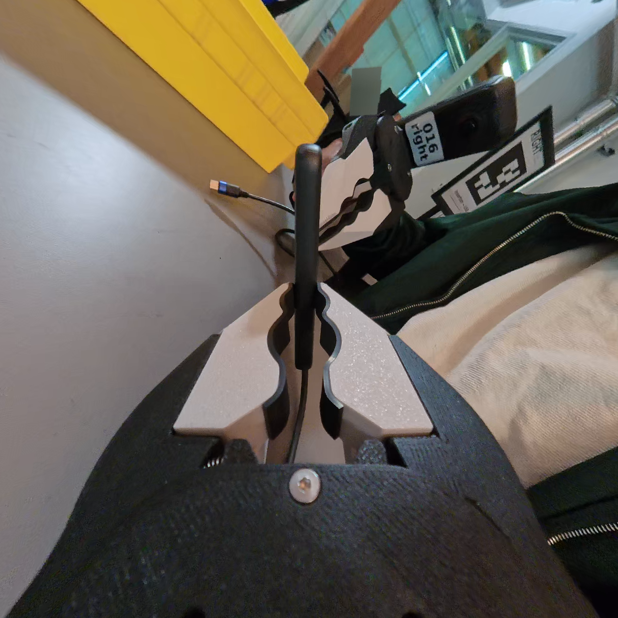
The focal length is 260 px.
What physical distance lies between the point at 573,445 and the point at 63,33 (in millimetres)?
522

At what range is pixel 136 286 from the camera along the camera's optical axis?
14.1 cm

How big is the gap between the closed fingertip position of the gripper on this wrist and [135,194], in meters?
0.130

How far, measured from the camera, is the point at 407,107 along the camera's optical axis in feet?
14.355

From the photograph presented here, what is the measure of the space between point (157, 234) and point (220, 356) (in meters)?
0.126

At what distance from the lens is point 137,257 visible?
0.150m

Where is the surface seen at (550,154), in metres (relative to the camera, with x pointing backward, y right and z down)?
(-0.766, 0.714, -0.457)

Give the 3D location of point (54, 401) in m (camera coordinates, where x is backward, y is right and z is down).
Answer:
(-0.096, -0.095, 0.034)

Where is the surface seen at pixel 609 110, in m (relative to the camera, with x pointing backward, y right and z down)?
(-2.213, 2.567, -1.694)

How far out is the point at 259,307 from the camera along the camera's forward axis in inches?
4.31

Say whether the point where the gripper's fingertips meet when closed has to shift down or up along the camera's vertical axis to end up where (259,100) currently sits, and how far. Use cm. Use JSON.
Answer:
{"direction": "up", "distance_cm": 21.2}

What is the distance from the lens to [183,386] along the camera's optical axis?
75 mm

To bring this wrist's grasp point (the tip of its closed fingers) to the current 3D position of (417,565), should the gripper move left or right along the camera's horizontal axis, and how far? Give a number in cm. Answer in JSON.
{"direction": "right", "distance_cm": 1.7}

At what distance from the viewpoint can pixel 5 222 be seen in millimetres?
112

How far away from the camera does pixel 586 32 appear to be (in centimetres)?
207.3

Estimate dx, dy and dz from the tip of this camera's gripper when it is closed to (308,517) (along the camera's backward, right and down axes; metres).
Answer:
(0.107, 0.000, 0.051)

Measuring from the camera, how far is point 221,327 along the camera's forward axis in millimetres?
170

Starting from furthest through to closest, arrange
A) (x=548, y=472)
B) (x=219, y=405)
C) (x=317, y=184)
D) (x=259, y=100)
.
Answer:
1. (x=259, y=100)
2. (x=548, y=472)
3. (x=317, y=184)
4. (x=219, y=405)

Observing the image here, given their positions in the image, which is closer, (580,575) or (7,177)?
(7,177)

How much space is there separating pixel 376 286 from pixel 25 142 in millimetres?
337

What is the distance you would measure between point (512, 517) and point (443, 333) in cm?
29.1

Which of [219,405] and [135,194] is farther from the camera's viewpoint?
[135,194]

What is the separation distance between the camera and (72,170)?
146 millimetres

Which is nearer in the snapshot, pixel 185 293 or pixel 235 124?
pixel 185 293

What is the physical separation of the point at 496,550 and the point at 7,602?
0.123 m

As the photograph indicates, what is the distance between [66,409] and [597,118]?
3793 mm

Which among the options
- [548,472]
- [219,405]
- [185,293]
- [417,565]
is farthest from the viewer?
[548,472]
